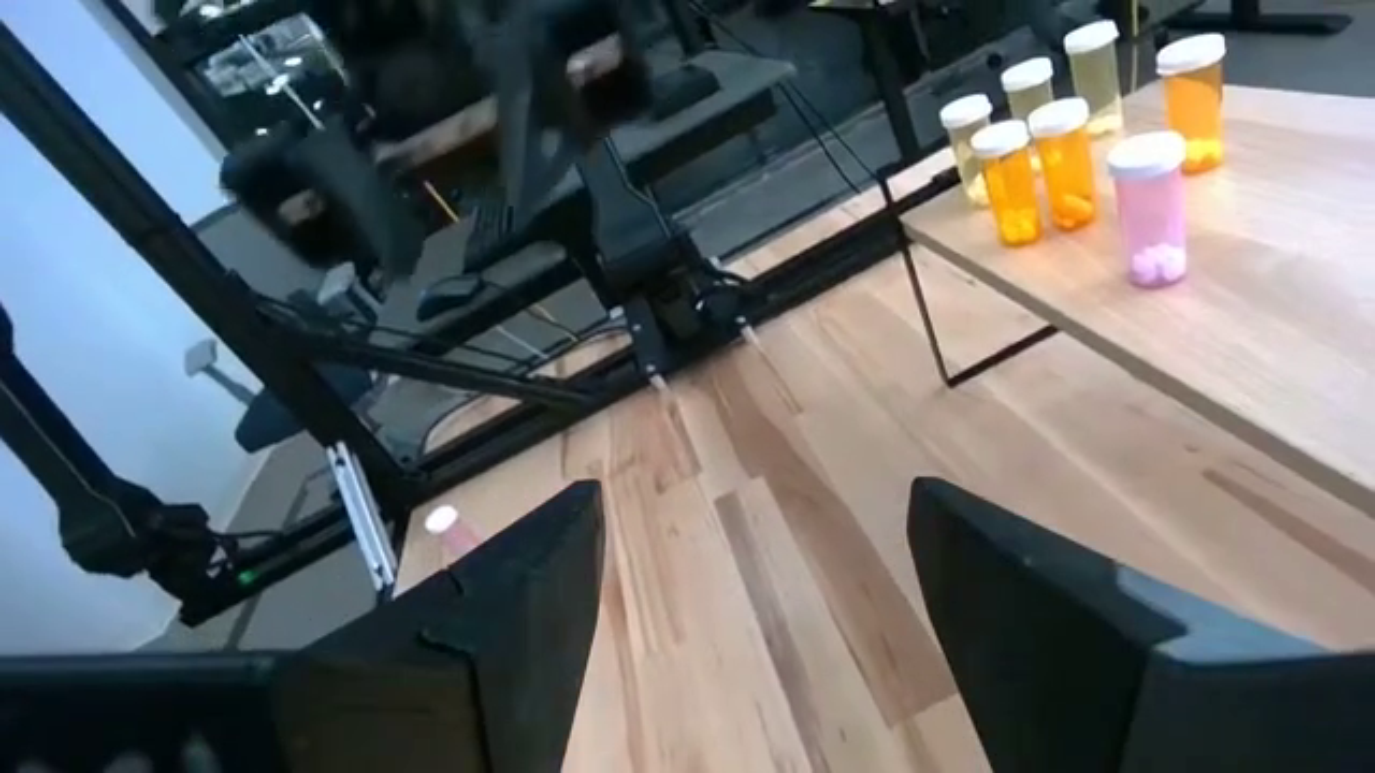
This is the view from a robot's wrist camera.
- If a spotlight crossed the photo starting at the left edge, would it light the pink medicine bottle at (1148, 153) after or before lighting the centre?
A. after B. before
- A
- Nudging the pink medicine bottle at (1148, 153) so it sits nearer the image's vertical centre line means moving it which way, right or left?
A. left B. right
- A
